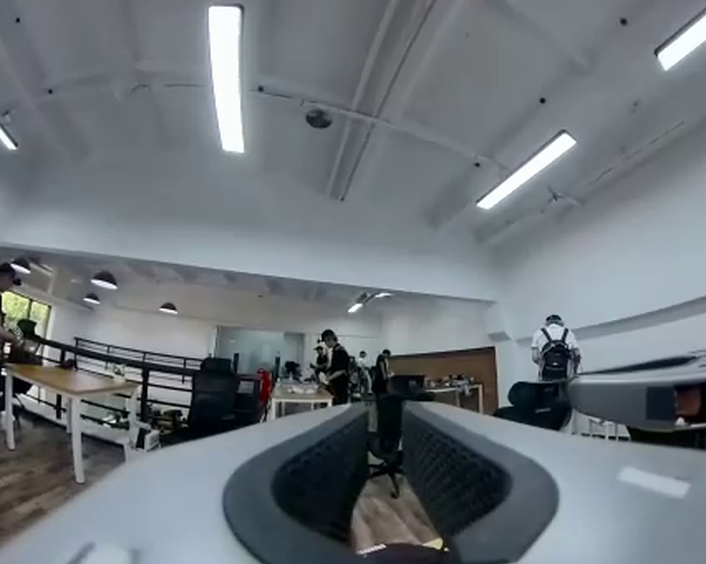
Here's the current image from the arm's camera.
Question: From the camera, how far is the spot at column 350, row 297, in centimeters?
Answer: 571.6

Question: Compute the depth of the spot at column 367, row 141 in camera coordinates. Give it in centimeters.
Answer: 259.5

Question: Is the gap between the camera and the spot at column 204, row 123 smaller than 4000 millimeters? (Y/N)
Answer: Y

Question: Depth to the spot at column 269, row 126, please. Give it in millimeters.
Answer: 2674

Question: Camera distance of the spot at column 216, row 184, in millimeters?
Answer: 3145

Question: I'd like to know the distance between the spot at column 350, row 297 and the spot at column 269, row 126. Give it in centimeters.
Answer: 387.2

